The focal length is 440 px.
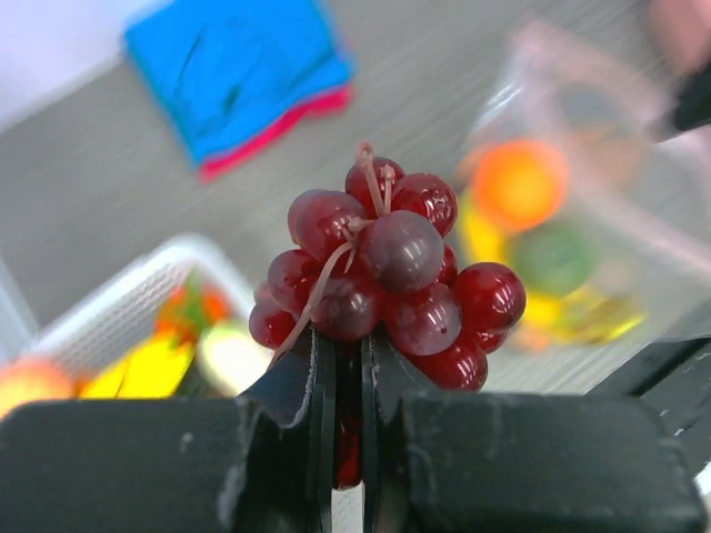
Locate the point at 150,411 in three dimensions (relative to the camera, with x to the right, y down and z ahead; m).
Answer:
(-0.016, 0.011, 0.033)

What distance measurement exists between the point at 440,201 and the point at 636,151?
58.8 cm

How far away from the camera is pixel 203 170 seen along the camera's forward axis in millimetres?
551

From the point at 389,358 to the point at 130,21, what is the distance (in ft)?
2.058

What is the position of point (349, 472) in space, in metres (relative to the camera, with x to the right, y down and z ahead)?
(-0.002, 0.050, 0.108)

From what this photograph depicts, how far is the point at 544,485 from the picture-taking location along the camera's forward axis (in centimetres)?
3.0

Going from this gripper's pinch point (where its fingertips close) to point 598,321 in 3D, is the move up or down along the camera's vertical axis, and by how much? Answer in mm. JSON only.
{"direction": "down", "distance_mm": 27}

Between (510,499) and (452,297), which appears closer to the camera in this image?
(510,499)

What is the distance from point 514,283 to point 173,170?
1.749 feet

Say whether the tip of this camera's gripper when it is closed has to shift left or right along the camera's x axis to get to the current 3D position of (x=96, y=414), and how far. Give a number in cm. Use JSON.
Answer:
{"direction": "left", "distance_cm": 1.7}

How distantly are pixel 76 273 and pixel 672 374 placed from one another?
0.745 meters

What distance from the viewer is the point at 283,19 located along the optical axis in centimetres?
54.9

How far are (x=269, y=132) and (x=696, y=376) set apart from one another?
23.99 inches

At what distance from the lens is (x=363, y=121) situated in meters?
0.574

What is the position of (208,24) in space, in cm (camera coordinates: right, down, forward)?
(-18.7, -30.8, 54.6)

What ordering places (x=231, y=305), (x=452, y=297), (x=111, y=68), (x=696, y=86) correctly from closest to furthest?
(x=452, y=297) < (x=696, y=86) < (x=231, y=305) < (x=111, y=68)

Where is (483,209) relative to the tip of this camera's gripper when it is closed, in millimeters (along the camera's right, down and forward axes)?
(118, -72, 245)

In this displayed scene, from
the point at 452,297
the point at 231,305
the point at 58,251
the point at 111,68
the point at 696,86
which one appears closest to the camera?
the point at 452,297

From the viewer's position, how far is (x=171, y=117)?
53.6 centimetres

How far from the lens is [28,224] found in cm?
54.1

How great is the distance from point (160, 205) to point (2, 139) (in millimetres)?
228

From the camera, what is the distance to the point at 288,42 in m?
0.548

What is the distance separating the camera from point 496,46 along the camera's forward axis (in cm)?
59.6

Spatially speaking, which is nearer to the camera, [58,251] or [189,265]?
[189,265]

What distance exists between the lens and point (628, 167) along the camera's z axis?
57.2 cm

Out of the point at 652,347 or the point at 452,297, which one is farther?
the point at 652,347

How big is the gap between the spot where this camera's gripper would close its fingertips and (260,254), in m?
0.411
